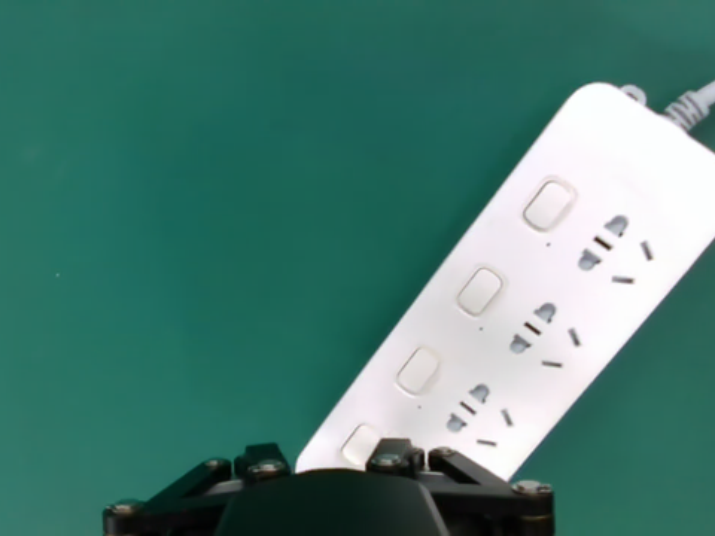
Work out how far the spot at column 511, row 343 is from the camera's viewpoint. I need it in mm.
273 millimeters

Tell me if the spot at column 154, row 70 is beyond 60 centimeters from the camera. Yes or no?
No

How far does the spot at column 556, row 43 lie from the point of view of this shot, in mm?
284 millimeters

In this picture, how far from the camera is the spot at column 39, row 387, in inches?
13.6 inches

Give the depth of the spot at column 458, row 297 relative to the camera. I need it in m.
0.274 meters

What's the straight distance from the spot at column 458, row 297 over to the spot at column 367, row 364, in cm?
6.2 centimeters

